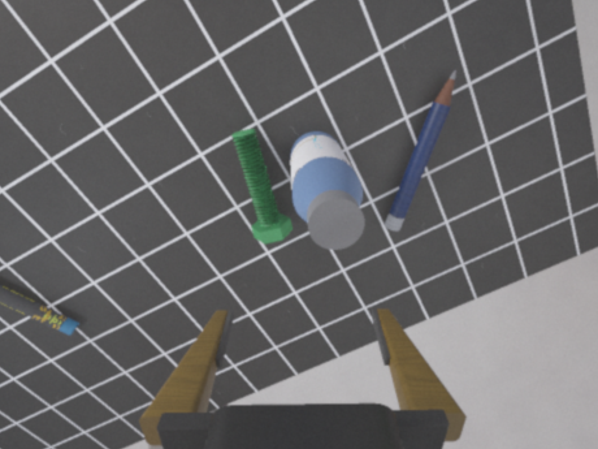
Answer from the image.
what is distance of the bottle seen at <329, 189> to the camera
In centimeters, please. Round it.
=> Somewhere near 19 cm.
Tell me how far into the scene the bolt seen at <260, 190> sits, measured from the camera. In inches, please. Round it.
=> About 12 in.
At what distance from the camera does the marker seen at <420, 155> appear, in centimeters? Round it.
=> I'd say 29 cm.
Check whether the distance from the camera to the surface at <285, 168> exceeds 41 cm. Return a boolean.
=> False
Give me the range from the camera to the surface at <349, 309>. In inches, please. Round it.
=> The surface at <349, 309> sits about 15 in away.
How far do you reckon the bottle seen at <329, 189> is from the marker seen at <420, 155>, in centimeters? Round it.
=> It's about 14 cm.
